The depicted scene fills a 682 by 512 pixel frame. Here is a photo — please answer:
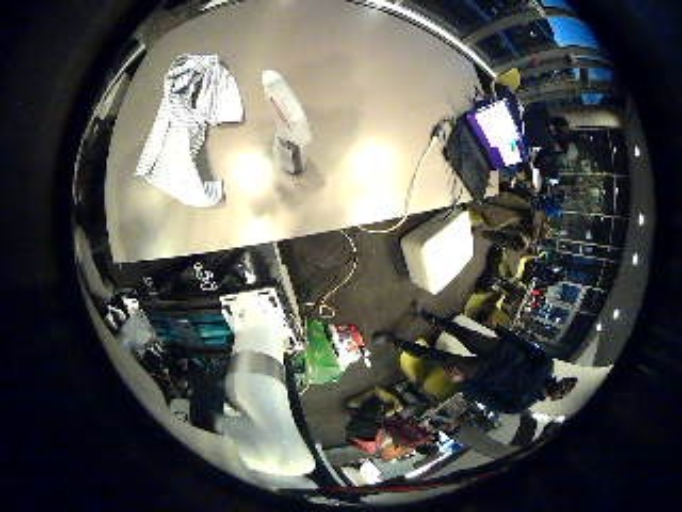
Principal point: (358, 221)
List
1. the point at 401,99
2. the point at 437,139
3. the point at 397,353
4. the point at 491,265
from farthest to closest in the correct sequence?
the point at 491,265
the point at 397,353
the point at 437,139
the point at 401,99

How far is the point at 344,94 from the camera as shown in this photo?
1.276 feet

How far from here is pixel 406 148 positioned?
48.2 cm

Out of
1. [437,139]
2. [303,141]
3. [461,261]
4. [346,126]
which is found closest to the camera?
[303,141]

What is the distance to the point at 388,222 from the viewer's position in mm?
1267

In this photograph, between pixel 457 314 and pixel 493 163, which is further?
pixel 457 314

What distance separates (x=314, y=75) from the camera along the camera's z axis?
349 millimetres

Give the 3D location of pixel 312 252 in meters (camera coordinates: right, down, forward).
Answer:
(-0.338, 0.261, 1.027)

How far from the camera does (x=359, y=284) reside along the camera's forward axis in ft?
3.92

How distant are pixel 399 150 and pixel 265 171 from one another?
0.38 m

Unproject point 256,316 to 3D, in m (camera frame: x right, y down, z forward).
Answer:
(-0.215, 0.209, 0.250)

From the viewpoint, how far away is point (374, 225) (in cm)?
121.0

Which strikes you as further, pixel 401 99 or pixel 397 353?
pixel 397 353

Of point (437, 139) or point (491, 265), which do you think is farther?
point (491, 265)

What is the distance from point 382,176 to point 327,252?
2.572 feet

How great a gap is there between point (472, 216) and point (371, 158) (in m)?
1.65

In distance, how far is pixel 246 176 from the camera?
310 millimetres

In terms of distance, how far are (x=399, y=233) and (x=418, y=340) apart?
58.43 inches

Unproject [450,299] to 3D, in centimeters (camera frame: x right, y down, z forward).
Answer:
(115.4, 113.7, 179.7)

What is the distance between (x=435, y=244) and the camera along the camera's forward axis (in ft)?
3.36

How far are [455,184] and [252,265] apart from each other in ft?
3.00

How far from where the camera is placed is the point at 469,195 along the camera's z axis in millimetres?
653

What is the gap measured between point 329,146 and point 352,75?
0.25m
